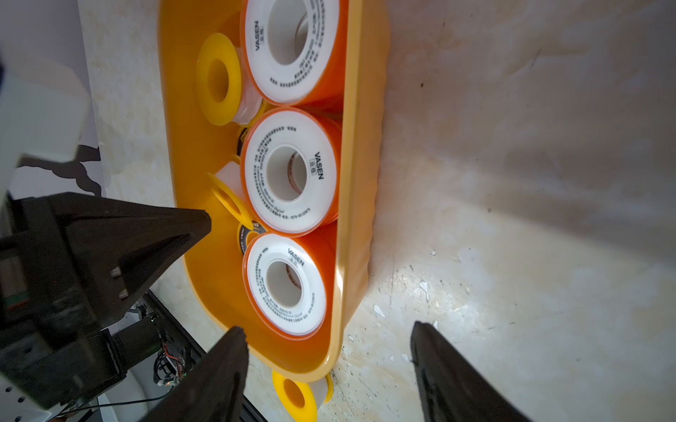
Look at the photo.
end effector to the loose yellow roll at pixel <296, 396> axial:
6.5 centimeters
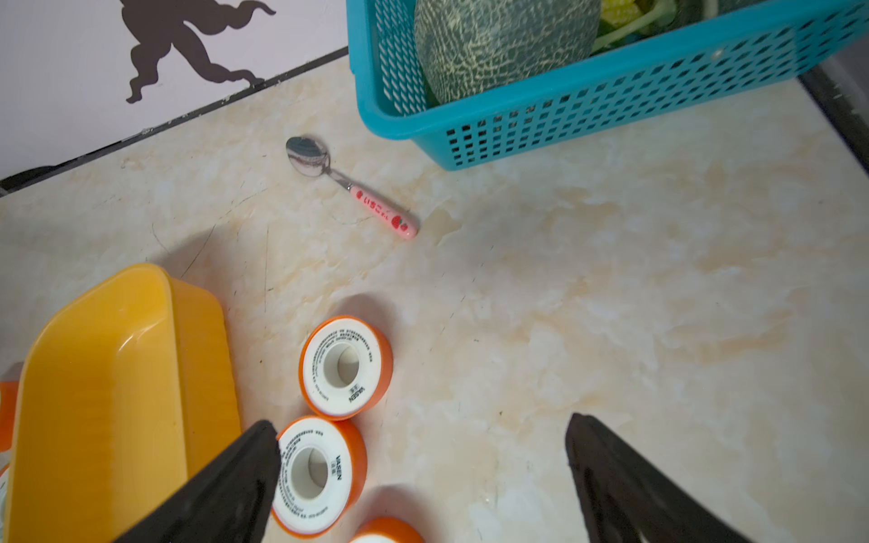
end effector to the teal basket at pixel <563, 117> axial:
17.8 centimeters
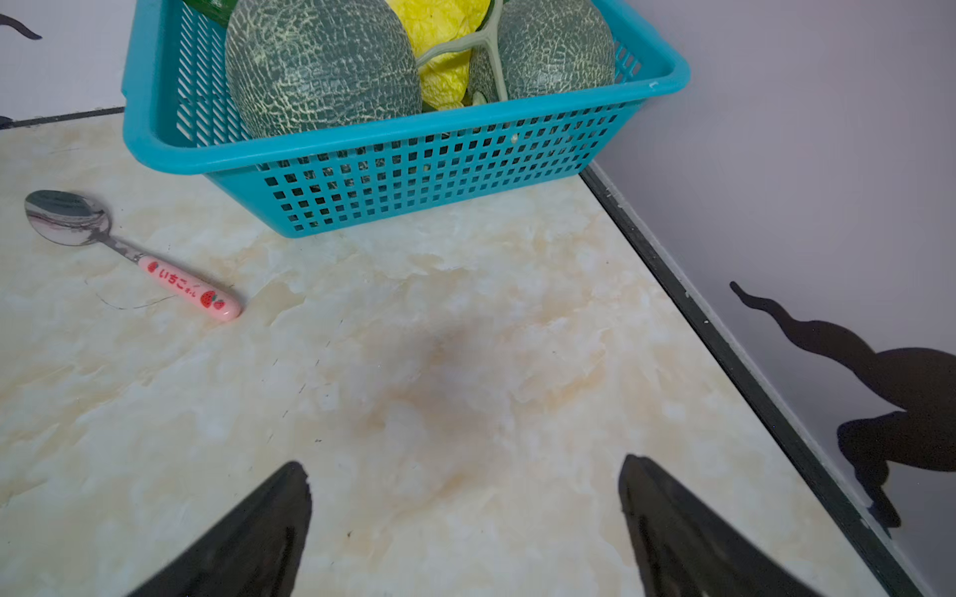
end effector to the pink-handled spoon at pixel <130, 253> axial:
16.7 centimeters
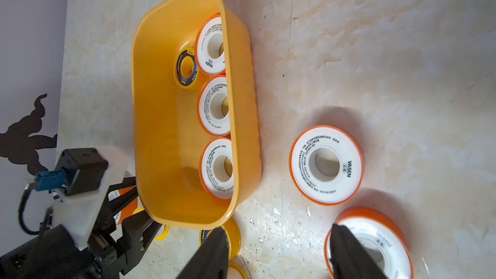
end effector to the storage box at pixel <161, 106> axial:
22.1 centimeters
